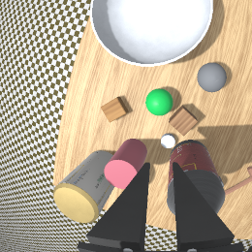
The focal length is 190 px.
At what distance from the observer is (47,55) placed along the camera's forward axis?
3.591 ft

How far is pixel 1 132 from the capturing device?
140.0cm

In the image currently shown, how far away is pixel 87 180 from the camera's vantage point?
0.780ft

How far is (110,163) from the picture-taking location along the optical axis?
0.24 metres

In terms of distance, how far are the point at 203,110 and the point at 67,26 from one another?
1.06 meters

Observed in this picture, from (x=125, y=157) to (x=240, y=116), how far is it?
0.616 ft

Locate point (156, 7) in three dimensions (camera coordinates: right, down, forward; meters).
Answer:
(0.042, -0.180, 0.241)

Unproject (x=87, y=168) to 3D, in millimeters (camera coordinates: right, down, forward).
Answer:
(-55, 63, 262)

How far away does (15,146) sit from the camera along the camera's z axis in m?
1.38

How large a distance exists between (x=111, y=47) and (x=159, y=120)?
0.13 metres

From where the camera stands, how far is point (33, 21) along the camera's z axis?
1.07 m

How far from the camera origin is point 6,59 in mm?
1209

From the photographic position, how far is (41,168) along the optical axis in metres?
1.35

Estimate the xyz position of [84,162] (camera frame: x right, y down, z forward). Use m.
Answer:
(-0.064, 0.058, 0.285)

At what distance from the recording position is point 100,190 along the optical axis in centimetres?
24.1
